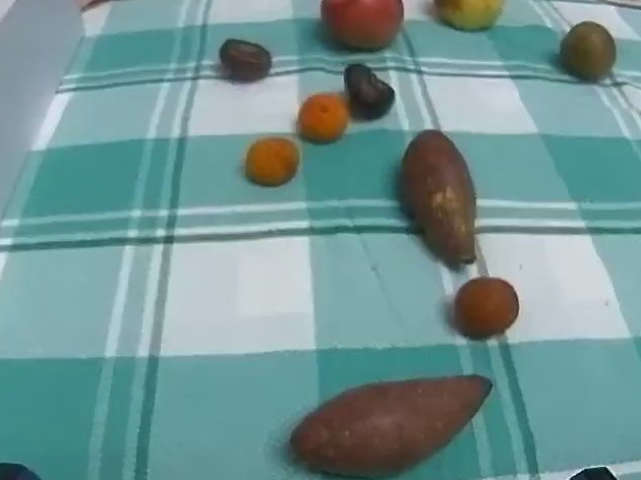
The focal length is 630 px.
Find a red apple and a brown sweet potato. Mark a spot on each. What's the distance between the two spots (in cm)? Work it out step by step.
Red apple: at (360, 10), depth ~ 45.0 cm
Brown sweet potato: at (377, 428), depth ~ 24.2 cm
Difference in the image plane ~ 27.1 cm
Depth difference = 45.0 - 24.2 = 20.8 cm
Straight-line distance = sqrt(difference in the image plane**2 + depth difference**2) = sqrt(27.1**2 + 20.8**2) = 34.2 cm
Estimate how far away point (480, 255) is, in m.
0.340
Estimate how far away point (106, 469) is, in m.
0.262
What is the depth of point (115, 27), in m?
0.531
